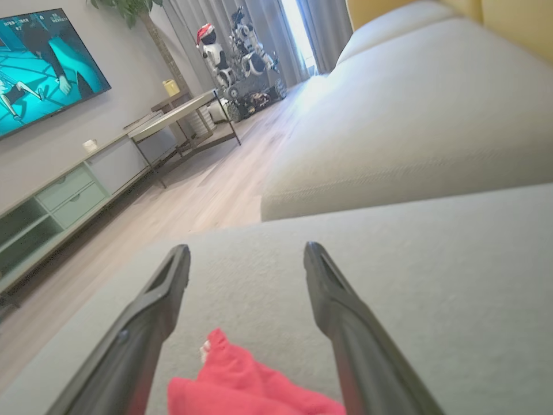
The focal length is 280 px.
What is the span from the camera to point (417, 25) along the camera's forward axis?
1372mm

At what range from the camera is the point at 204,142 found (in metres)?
3.08

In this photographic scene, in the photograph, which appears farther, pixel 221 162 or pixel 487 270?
pixel 221 162

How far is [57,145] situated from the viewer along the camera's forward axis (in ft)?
6.57

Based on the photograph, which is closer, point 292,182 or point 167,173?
point 292,182

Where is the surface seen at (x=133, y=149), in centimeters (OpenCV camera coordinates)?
(-122.5, -50.3, 236.4)

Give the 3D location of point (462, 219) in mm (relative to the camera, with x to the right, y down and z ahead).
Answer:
(170, 12, 277)

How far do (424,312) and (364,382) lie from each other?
0.17m

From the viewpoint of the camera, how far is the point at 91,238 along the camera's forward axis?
1.99 m

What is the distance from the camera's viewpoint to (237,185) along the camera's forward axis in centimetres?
164.6

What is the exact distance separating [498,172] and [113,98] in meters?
2.87

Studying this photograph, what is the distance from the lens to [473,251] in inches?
9.36

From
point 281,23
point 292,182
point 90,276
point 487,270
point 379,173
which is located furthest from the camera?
point 281,23

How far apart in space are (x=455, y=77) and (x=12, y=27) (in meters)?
2.81

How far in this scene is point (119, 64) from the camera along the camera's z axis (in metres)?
2.59

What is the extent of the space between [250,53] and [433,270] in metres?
3.33

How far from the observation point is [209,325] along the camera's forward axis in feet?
0.89

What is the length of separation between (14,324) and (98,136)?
1.57 m

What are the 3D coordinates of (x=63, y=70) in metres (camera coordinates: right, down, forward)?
(-1.698, -1.102, 2.135)

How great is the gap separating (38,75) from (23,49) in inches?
7.79

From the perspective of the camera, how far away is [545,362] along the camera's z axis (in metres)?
0.15

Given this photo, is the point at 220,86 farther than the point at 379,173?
Yes

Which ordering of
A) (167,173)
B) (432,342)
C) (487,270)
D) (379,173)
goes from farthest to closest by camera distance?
(167,173) > (379,173) > (487,270) > (432,342)
